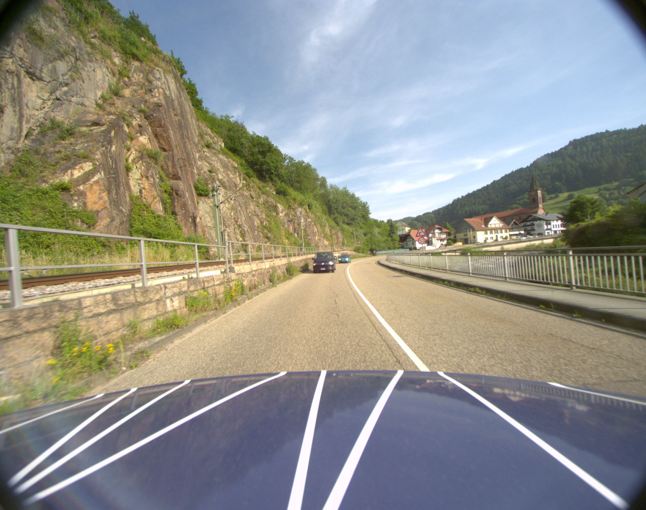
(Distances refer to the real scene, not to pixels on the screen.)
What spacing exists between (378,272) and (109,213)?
18247 mm

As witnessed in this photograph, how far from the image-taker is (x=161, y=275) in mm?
8978

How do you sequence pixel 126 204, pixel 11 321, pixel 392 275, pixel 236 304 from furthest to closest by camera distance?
pixel 126 204
pixel 392 275
pixel 236 304
pixel 11 321

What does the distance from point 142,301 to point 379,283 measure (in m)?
9.51

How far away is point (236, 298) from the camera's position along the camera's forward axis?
7819mm

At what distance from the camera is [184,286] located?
6.28 meters

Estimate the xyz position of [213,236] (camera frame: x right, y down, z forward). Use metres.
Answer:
(-12.15, -2.32, 24.95)

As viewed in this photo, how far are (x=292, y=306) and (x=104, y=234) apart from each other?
14.0 m

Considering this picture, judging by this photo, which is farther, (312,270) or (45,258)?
(312,270)

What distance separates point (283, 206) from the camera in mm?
49855

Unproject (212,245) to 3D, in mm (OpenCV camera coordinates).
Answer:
(-11811, -1289, 23914)

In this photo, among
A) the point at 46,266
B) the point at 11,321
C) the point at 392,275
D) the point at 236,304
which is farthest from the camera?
the point at 392,275

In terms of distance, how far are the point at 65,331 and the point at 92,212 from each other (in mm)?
14773

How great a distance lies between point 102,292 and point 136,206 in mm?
15602

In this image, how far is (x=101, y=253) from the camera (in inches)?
494

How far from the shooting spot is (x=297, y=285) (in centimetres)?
1311

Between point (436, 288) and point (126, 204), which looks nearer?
point (436, 288)

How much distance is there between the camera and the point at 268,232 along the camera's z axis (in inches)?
1539

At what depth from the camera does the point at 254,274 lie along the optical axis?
10.9 meters

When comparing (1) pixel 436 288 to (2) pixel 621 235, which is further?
(2) pixel 621 235

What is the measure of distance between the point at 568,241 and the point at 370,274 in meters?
46.7

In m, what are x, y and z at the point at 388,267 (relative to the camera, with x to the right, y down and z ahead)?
(6.37, 0.99, 22.41)

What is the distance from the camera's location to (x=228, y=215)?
29.2 m
